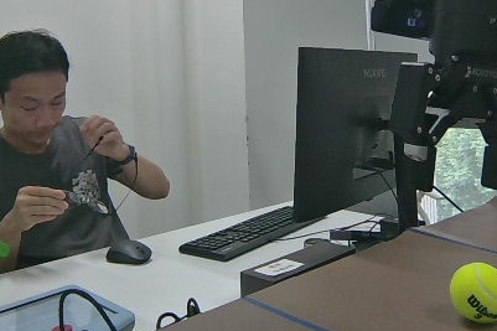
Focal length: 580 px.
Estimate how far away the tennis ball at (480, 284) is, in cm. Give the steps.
Physical size: about 6.5 cm
Edges: (480, 263), (480, 322)
Size in the image = 322 - 263 = 59 px
Depth = focal length * physical size / size in the image = 580 * 6.5 / 59 = 63.9 cm
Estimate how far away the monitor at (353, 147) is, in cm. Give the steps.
Physical size: about 31.8 cm
Edges: (352, 205), (357, 49)
Size in the image = sqrt((357 - 352)^2 + (205 - 49)^2) = 156 px
Depth = focal length * physical size / size in the image = 580 * 31.8 / 156 = 118.2 cm
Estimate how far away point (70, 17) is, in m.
2.624
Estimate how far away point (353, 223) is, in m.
1.461
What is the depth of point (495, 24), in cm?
45.9
